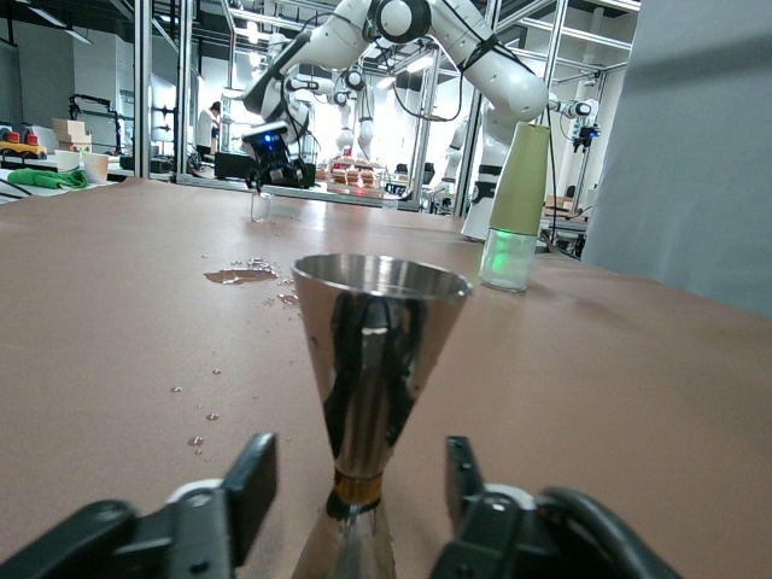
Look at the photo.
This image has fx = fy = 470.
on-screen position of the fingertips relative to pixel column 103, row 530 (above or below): above
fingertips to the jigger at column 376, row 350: 0.7 centimeters to the right, 5.1 centimeters up, 3.5 centimeters back
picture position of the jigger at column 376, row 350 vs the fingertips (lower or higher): higher
